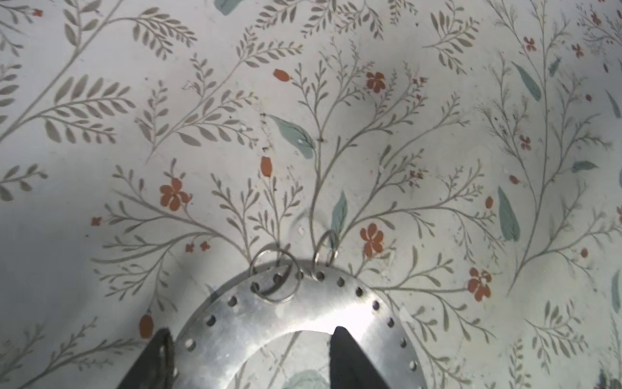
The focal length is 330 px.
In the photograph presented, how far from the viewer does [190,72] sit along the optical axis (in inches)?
5.99

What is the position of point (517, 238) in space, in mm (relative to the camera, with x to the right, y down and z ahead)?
(128, 24, 243)

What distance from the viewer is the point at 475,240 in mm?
225

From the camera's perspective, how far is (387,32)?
0.726ft

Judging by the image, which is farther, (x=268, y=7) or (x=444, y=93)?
(x=444, y=93)

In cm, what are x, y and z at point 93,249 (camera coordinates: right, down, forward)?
(-8.8, 2.1, 12.2)

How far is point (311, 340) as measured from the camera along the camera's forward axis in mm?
163

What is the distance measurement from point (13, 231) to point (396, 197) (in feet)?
0.607

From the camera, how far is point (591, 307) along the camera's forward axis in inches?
10.41

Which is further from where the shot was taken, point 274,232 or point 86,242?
point 274,232

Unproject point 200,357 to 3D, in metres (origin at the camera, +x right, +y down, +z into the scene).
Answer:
(-0.047, 0.063, 0.138)

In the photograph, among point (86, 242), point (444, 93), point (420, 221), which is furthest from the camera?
point (444, 93)

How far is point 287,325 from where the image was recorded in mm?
158

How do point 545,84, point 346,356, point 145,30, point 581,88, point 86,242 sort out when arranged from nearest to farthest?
point 346,356 < point 86,242 < point 145,30 < point 545,84 < point 581,88

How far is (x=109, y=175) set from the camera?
12.8 centimetres

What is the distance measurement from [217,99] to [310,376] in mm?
129

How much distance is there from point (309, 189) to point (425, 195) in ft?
0.252

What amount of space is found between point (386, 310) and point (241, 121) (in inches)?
4.59

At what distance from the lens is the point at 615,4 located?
0.377 m

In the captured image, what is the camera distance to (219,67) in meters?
0.160

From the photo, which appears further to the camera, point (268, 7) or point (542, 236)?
point (542, 236)

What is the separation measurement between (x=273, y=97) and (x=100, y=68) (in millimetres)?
86

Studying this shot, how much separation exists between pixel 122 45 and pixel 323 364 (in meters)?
0.169
